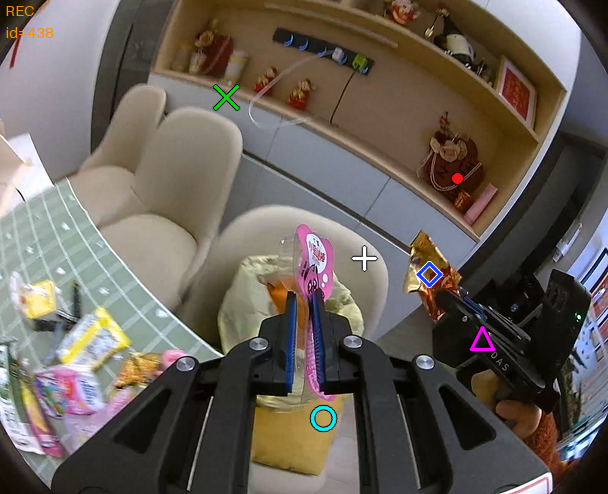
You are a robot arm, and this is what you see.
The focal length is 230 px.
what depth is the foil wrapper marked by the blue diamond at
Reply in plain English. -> Roughly 19.7 cm.
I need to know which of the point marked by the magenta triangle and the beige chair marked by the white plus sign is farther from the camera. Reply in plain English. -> the beige chair marked by the white plus sign
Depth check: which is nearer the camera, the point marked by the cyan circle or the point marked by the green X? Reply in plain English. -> The point marked by the cyan circle, by the look of it.
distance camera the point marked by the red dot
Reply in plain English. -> About 83.0 cm.
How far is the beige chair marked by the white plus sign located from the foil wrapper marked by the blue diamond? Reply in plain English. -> I get 26.0 cm.
